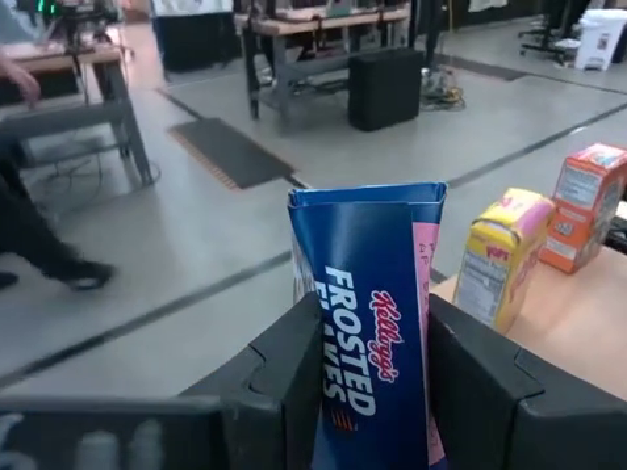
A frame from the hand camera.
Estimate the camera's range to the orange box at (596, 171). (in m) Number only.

0.387

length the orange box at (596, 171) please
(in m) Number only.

0.130

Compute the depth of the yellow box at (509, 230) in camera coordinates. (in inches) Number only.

11.8

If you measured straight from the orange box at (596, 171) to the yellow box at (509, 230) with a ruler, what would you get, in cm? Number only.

15.6

